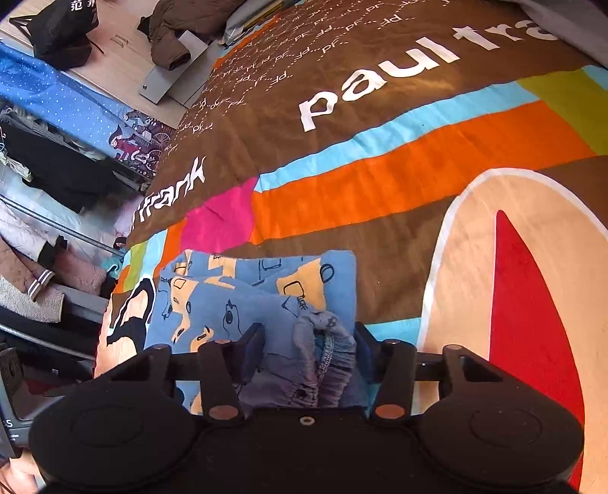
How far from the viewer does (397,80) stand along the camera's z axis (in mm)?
213

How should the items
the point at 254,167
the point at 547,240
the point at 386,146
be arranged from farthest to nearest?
the point at 254,167 > the point at 386,146 > the point at 547,240

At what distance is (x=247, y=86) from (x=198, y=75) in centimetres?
93.2

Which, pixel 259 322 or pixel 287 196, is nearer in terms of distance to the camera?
pixel 259 322

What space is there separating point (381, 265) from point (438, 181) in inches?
2.51

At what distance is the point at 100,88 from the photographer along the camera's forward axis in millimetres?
853

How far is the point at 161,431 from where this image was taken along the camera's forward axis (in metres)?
0.04

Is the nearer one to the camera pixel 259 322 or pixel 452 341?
pixel 452 341

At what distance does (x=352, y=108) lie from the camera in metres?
0.24

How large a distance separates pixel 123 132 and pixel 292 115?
941 mm

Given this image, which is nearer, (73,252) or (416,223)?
(416,223)

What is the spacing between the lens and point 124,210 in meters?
1.16

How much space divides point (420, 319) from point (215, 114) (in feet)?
1.69

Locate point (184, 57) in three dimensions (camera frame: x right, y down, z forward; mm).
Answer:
(-503, -830, 857)

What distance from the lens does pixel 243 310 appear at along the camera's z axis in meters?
0.16

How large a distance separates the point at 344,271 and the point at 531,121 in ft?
0.52

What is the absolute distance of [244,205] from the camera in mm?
277

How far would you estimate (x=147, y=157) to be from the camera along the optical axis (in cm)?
94.1

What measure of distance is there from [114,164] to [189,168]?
0.77m

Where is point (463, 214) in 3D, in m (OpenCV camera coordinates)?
(0.086, -0.026, 0.139)

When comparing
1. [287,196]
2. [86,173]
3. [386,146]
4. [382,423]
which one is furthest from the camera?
[86,173]

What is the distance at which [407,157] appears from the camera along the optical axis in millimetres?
178

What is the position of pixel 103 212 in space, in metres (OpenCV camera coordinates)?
(-1.053, -0.249, 1.168)
